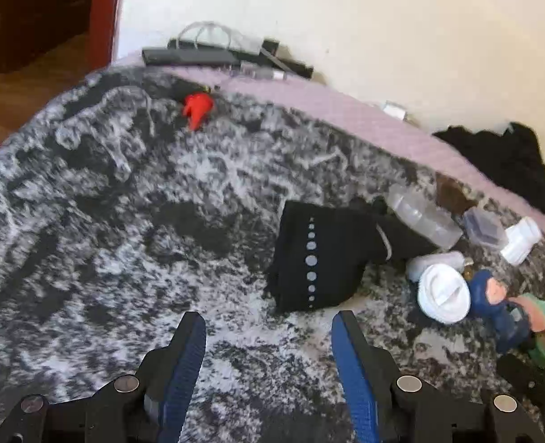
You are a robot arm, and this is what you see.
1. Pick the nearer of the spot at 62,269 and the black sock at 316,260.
The spot at 62,269 is in front.
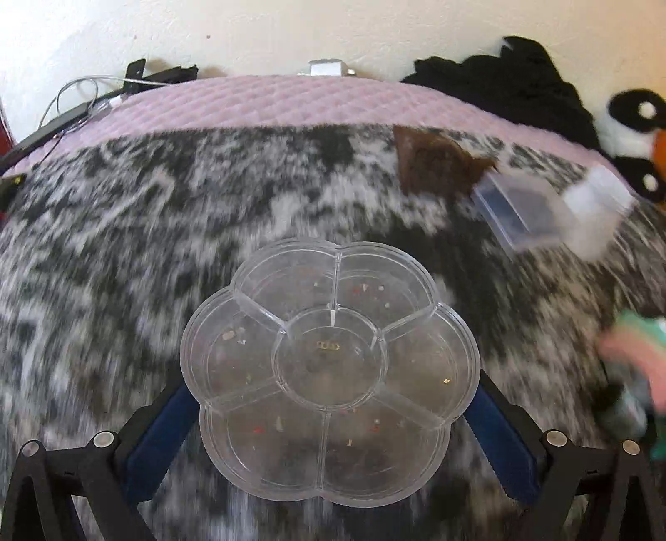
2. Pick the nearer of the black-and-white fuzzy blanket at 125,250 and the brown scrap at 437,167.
The black-and-white fuzzy blanket is in front.
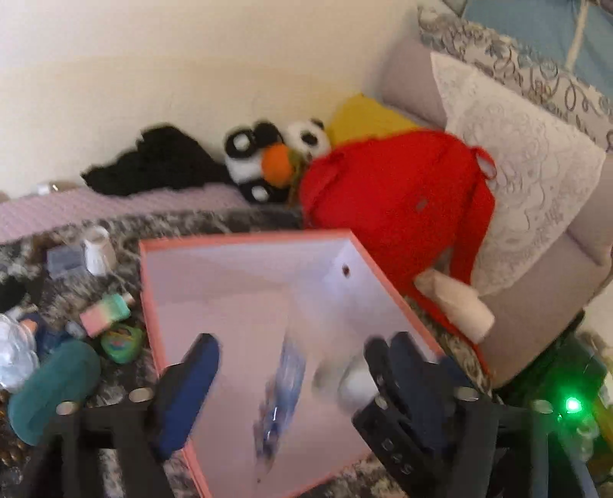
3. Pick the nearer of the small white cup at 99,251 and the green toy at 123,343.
The green toy is in front.
